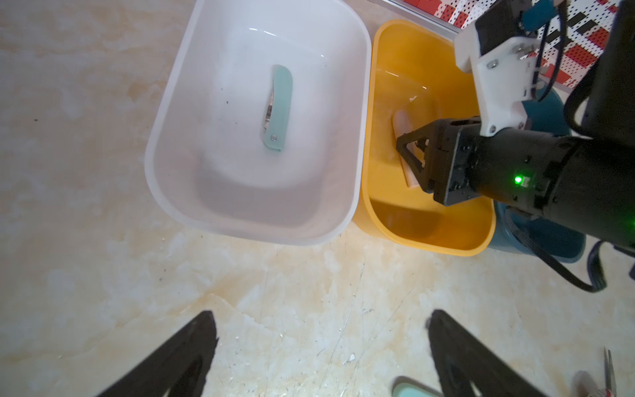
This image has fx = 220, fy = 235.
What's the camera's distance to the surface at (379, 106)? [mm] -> about 301mm
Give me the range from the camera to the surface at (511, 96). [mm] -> about 181mm
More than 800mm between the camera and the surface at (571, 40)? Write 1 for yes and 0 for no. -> 0
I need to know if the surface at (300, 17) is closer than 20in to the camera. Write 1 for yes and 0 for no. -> 1
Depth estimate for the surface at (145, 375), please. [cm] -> about 6.2cm
